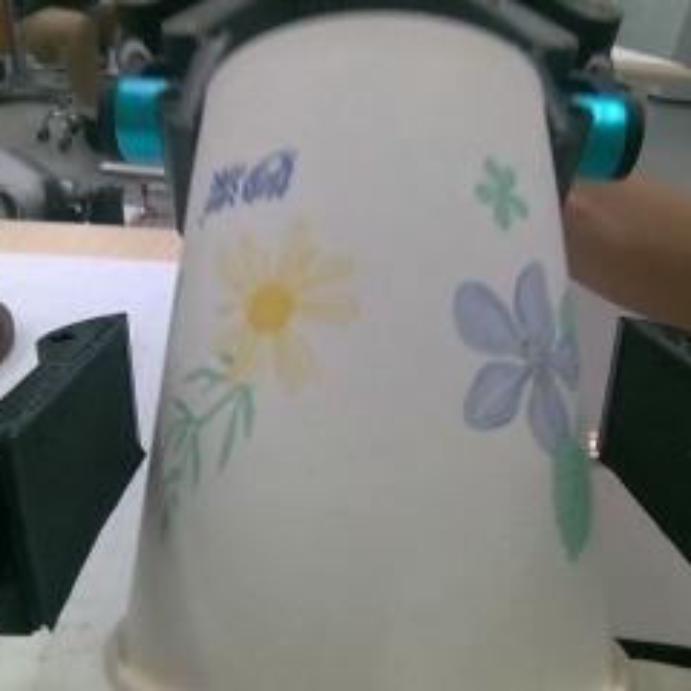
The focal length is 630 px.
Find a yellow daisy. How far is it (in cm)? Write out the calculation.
Pixel: (280, 297)
Endpoints: (284, 387), (289, 228)
Size in pixels = √((289 - 284)² + (387 - 228)²) = 159 px
Real size ≈ 2.2 cm
Depth = focal length × real size / size in pixels = 630 × 2.2 / 159 = 8.7 cm
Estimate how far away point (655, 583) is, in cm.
26.1
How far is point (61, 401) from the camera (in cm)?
7.9
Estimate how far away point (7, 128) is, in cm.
307.3
